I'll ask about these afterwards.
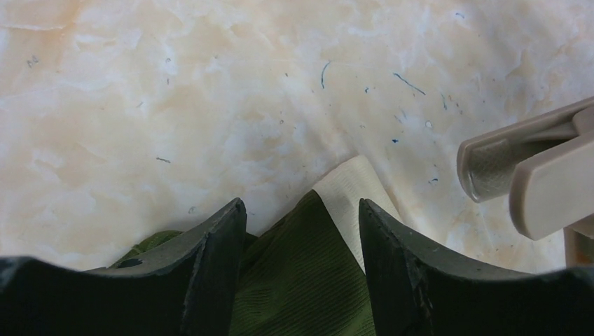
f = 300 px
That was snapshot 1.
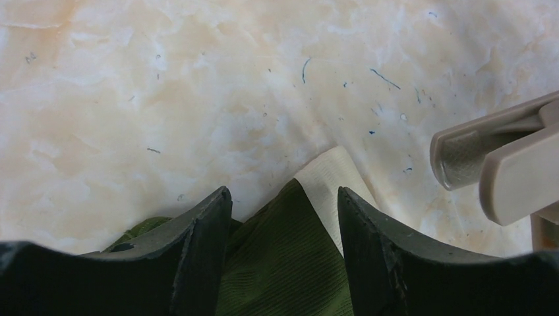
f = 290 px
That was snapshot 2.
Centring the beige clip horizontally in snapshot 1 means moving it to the left.
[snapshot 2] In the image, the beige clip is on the right.
